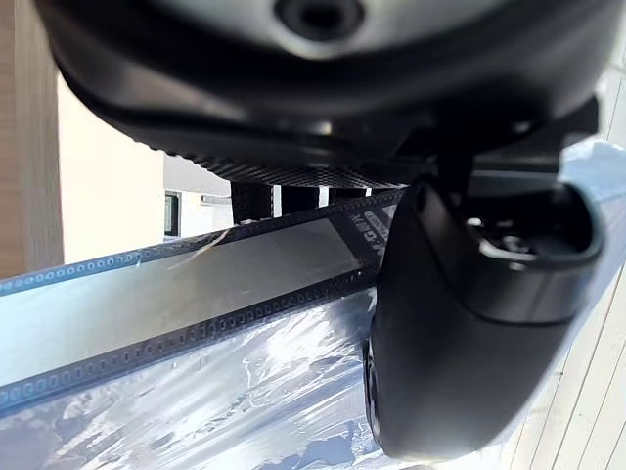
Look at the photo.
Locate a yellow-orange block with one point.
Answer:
This image doesn't seem to have a yellow-orange block in it.
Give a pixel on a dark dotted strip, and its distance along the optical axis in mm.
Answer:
column 358, row 221, 94 mm
